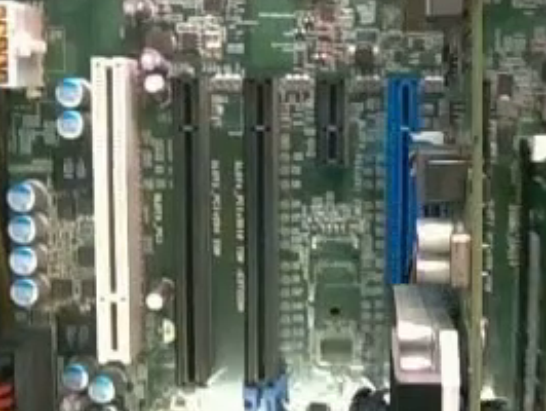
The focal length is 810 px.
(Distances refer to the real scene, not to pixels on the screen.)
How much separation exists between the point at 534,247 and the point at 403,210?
4.1 cm

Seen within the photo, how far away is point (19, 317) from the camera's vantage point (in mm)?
252

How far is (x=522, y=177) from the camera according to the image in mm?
232

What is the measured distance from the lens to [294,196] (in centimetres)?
24.2

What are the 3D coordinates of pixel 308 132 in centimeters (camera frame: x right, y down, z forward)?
(1.1, -2.2, 23.9)

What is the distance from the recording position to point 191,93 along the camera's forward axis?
23.6 centimetres

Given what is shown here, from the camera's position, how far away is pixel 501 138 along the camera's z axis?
0.233 meters

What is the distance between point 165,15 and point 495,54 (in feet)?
0.319

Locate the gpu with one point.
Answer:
(430, 362)

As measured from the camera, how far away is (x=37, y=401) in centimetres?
24.1

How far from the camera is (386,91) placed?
0.770 feet

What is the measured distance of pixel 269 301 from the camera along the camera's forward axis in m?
0.246

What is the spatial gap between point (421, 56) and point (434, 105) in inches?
0.59

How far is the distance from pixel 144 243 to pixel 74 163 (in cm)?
3.1

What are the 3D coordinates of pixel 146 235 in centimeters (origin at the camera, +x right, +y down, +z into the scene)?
(-3.7, 0.9, 24.8)
